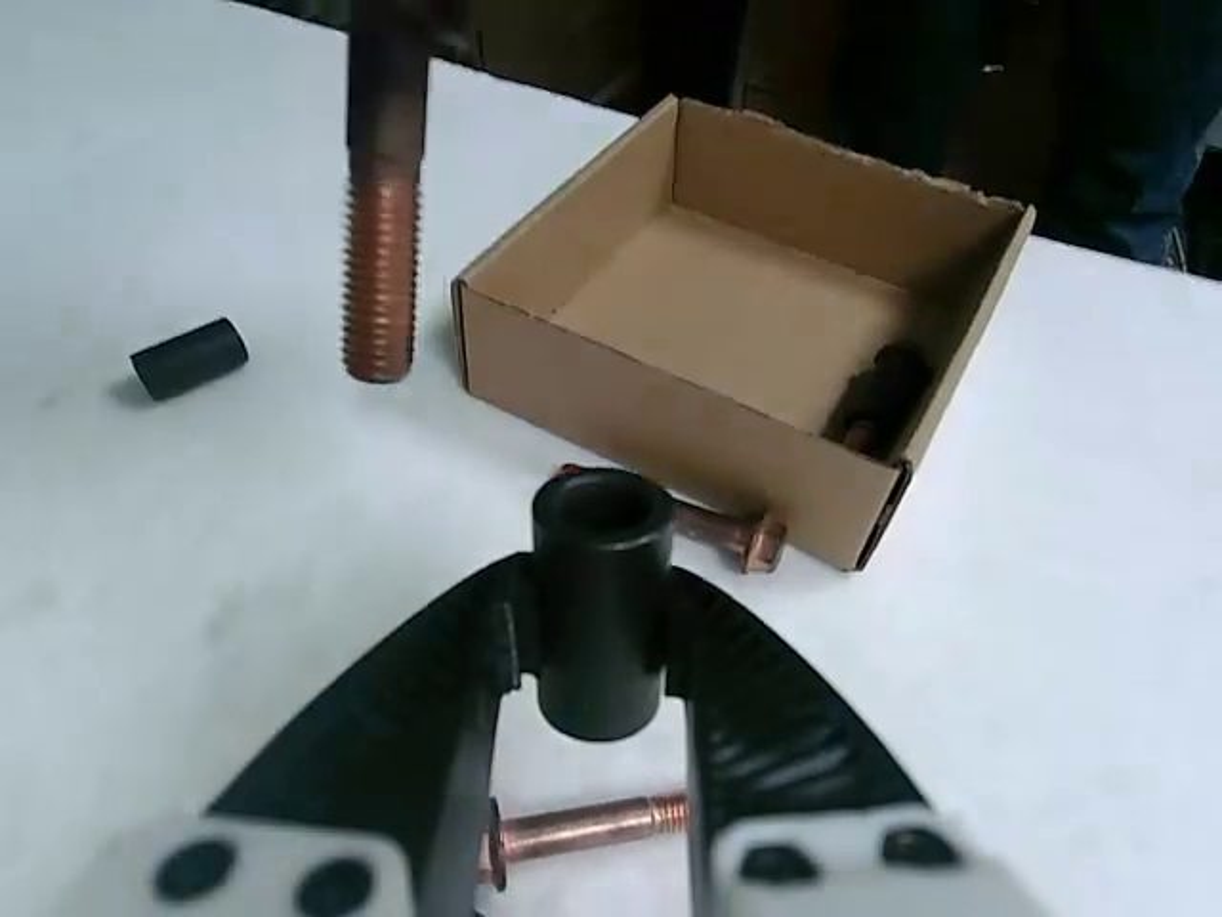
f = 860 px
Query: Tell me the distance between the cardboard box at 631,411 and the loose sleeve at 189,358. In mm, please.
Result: 154 mm
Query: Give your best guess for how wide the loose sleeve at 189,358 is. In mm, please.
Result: 18 mm
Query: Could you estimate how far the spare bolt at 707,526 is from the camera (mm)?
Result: 268 mm
